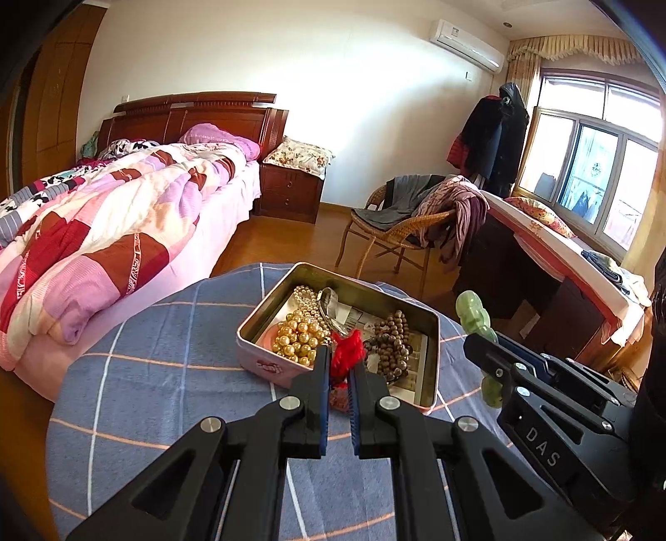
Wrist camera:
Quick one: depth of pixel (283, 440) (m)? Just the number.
0.063
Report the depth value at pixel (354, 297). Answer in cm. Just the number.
33.9
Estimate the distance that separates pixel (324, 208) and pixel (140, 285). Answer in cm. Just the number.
213.7
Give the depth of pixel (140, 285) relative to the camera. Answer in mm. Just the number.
450
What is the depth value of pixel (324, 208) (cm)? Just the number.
241.9
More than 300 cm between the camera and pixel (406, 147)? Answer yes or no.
No.
